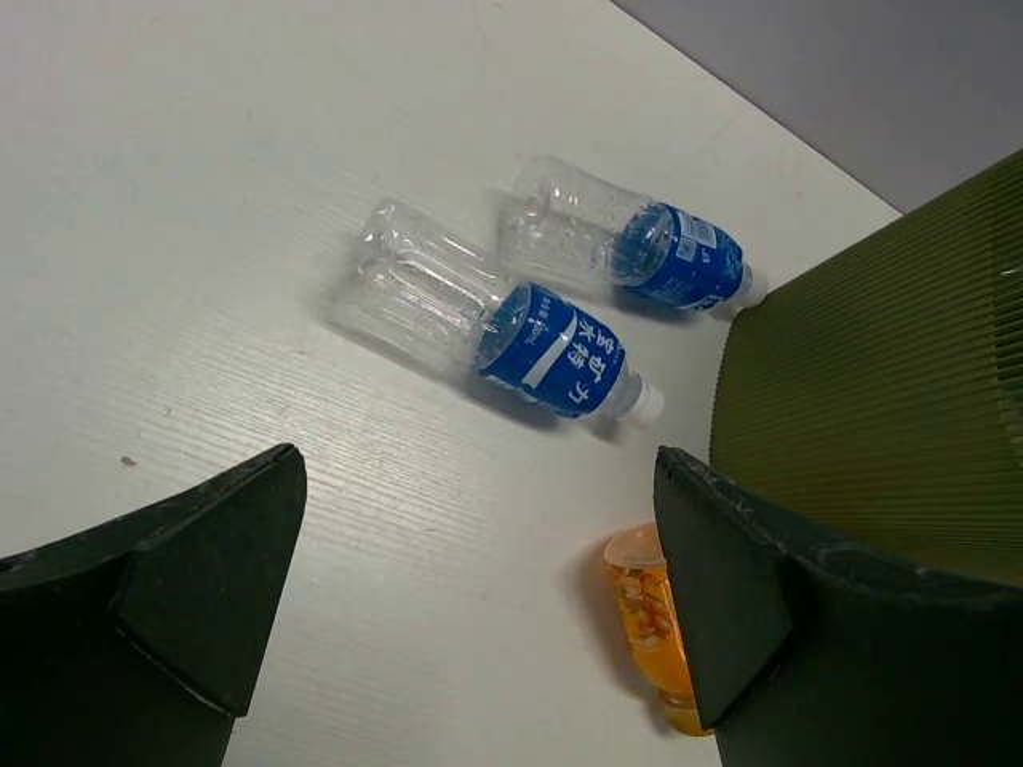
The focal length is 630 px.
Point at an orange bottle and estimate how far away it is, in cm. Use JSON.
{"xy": [636, 568], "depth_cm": 34.4}
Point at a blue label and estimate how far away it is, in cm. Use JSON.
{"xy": [563, 360], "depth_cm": 34.7}
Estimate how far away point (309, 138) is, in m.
0.381
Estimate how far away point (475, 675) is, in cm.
34.7
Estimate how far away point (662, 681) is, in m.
0.352
